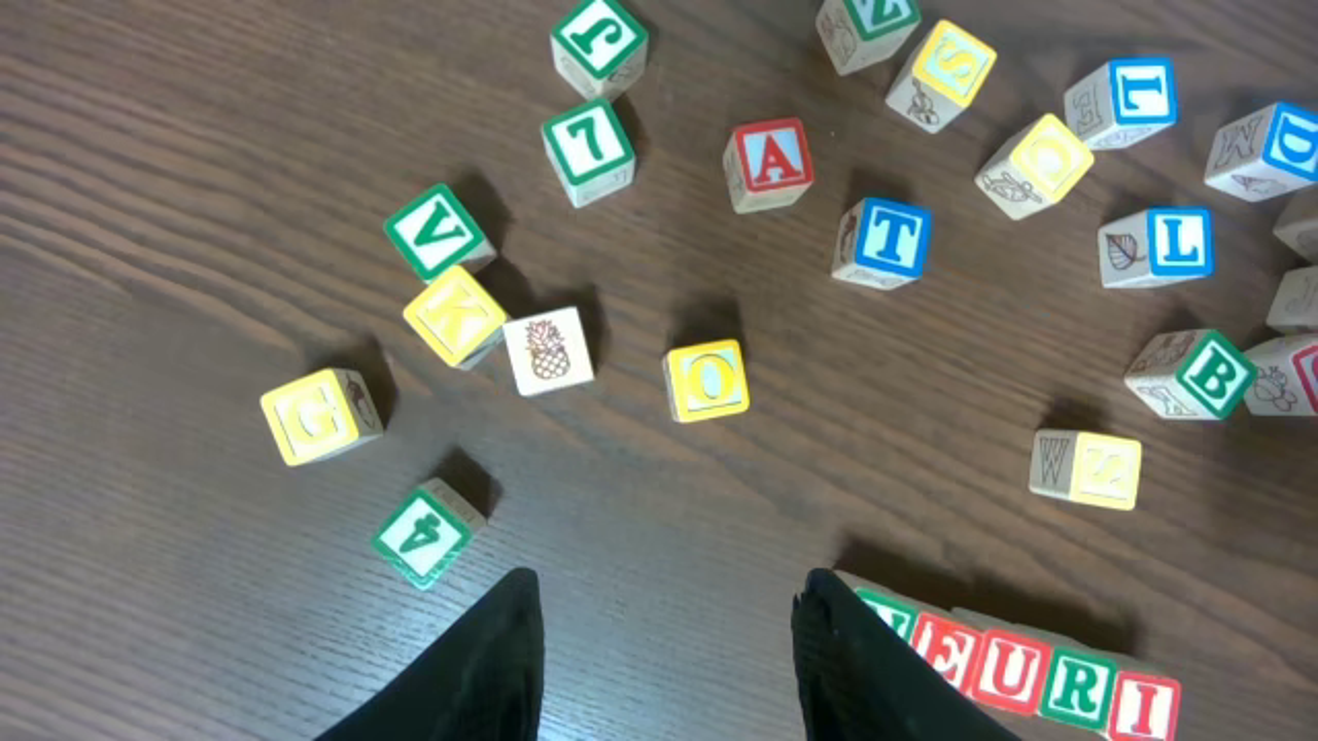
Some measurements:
Q: What's the actual width across the yellow-faced cube seen at [703, 369] in cm?
A: 3.2 cm
Q: What's the actual width across the yellow block seen at [456, 315] in cm?
A: 3.0 cm
